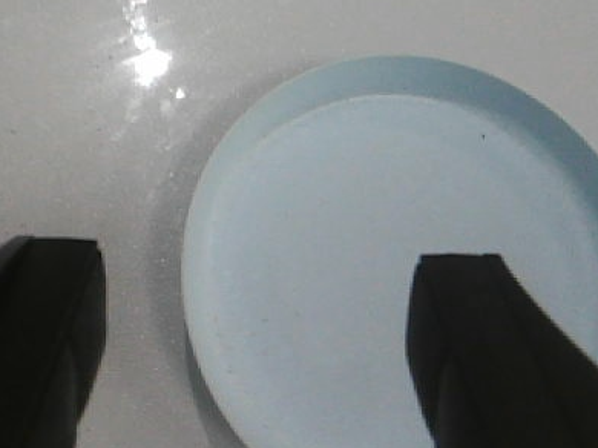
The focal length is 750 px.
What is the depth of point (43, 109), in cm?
32.4
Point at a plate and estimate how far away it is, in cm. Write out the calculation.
Pixel: (376, 163)
Endpoints: (218, 401), (593, 153)
Size in the image = sqrt((593 - 218)^2 + (401 - 153)^2) = 450 px
Actual size ≈ 18.5 cm
Depth = focal length * actual size / size in the image = 750 * 18.5 / 450 = 30.8 cm
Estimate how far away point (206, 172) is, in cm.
30.8
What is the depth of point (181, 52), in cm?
34.1
